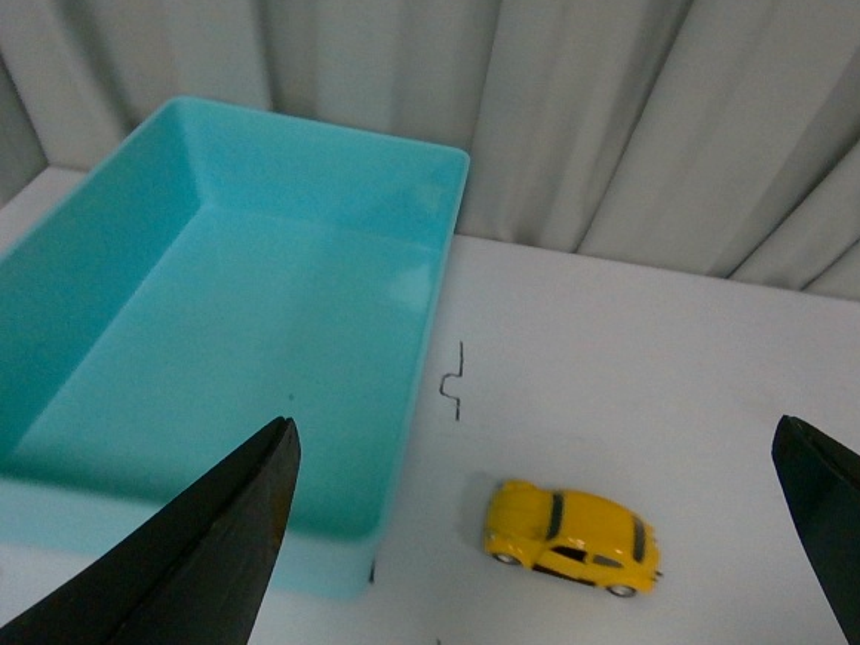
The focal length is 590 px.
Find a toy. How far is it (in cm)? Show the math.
Pixel: (579, 537)
Edges: (489, 512), (658, 560)
Apparent span = sqrt((658 - 489)**2 + (560 - 512)**2) = 176 px
Actual span ~ 10.3 cm
Depth = focal length * actual span / apparent span = 590 * 10.3 / 176 = 34.5 cm
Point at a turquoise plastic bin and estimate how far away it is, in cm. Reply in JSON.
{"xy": [215, 230], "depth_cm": 51.0}
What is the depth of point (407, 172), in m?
0.483
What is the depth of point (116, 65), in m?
0.475
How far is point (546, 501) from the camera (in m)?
0.354
